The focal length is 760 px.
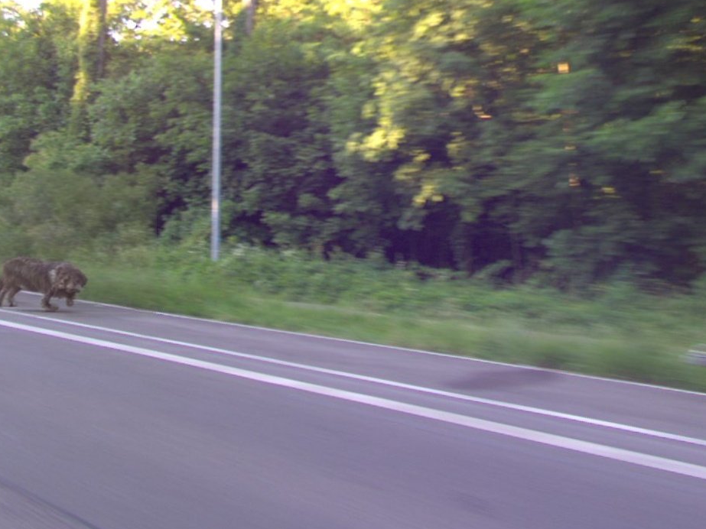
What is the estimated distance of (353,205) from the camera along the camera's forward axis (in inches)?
857

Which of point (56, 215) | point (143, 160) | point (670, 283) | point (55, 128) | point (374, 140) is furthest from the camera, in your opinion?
point (55, 128)

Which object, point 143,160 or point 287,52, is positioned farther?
point 143,160

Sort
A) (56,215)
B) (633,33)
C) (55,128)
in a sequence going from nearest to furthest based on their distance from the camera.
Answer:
(633,33)
(56,215)
(55,128)

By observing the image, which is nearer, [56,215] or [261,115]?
[56,215]

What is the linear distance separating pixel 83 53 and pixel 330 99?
39.1 ft

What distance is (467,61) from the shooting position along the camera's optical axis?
15326mm

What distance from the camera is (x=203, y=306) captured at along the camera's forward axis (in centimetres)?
1313

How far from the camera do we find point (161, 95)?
27360 millimetres

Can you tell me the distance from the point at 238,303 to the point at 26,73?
21.8 meters

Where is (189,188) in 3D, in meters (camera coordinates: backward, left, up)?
(-24.91, 5.33, 2.42)

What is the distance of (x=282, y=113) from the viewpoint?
22.1 meters

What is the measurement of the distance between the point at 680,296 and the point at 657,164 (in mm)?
2303

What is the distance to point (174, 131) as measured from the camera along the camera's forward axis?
24399 millimetres

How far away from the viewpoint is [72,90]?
30518 millimetres

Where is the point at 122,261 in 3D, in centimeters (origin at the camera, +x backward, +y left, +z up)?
(-1354, 404, 6)

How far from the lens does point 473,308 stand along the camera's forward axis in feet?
45.3

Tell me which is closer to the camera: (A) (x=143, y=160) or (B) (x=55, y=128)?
(A) (x=143, y=160)

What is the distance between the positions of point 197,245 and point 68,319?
10143 millimetres

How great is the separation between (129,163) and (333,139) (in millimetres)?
8175

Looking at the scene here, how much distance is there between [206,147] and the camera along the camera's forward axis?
2379cm

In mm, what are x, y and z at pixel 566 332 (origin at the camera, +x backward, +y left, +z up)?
(-12255, -3416, -1046)

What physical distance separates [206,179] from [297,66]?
4.76m
